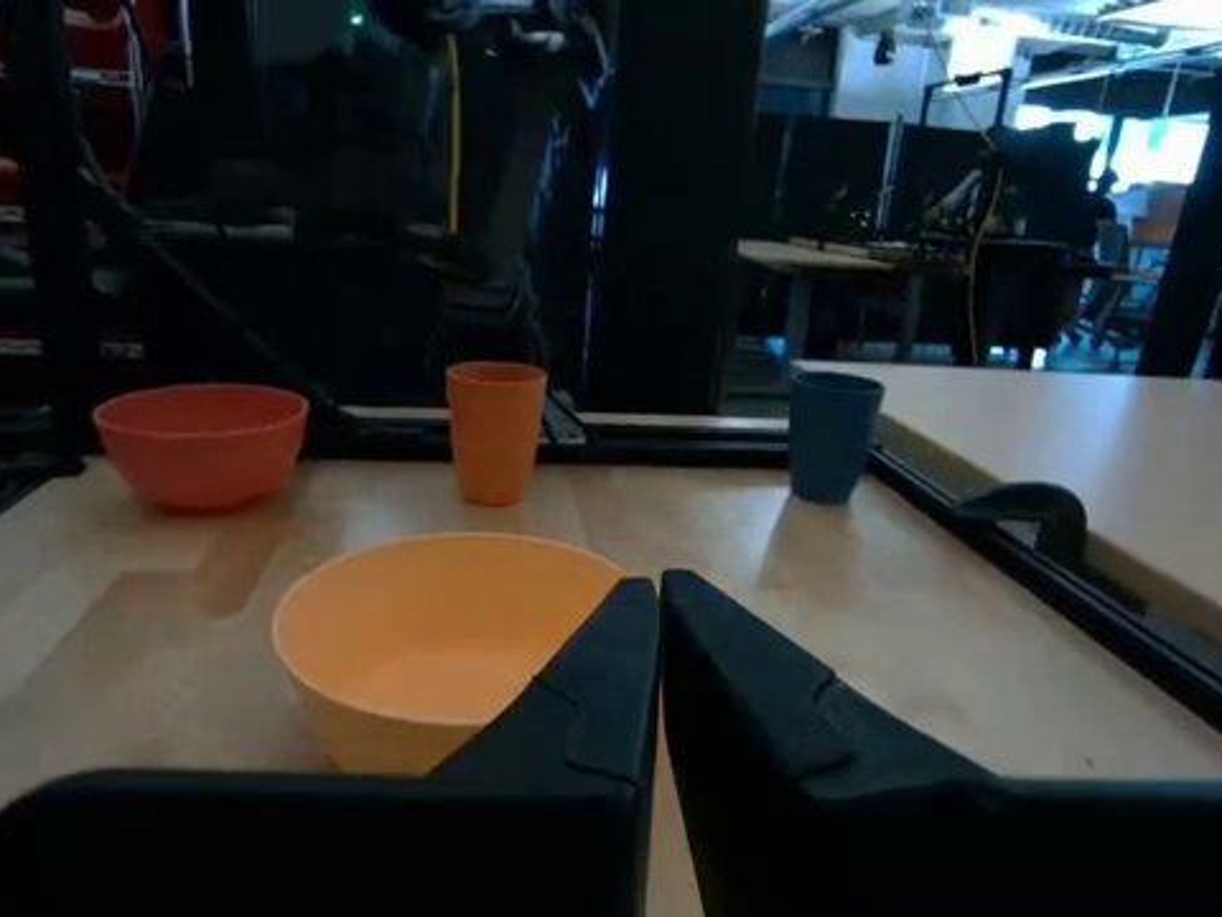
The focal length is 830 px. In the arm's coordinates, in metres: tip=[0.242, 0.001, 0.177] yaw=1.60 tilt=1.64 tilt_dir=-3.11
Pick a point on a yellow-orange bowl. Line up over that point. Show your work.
Yellow-orange bowl: at (439, 638)
Where the gripper would land: below the picture
Error right in the picture ≈ -0.073 m
Error up in the picture ≈ 0.290 m
Picture right, in the arm's axes = (cos(yaw), sin(yaw)) = (cos(1.60), sin(1.60)) = (-0.029, 1.000)
Picture up, in the arm's axes = (-sin(yaw), cos(yaw)) = (-1.000, -0.029)
Move = error right * picture right + error up * picture up = -0.073 * (-0.029, 1.000) + 0.290 * (-1.000, -0.029) = (-0.288, -0.081) m
Target = tip + move = (0.242, 0.001) + (-0.288, -0.081) = (-0.046, -0.080) m
Length of the move = sqrt((-0.288)^2 + (-0.081)^2) = 0.299 m
Already lined up (within 0.02 m)? 0.299 >= 0.02, so no
